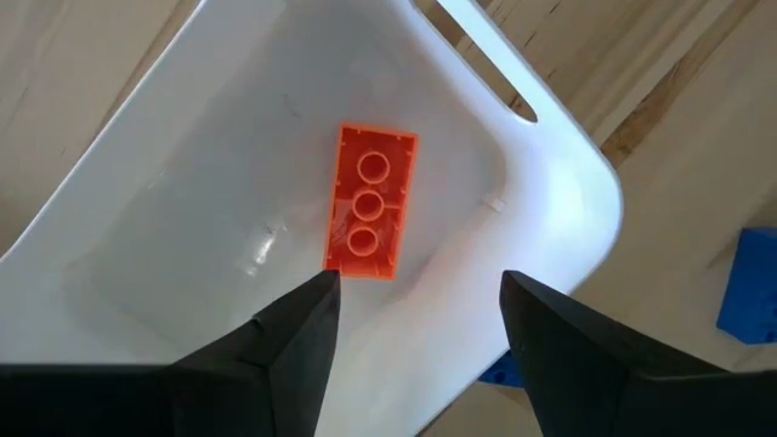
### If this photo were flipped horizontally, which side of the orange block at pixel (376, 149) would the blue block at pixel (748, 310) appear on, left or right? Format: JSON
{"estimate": "left"}

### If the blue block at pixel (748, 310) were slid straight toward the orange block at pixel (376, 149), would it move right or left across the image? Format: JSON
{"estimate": "left"}

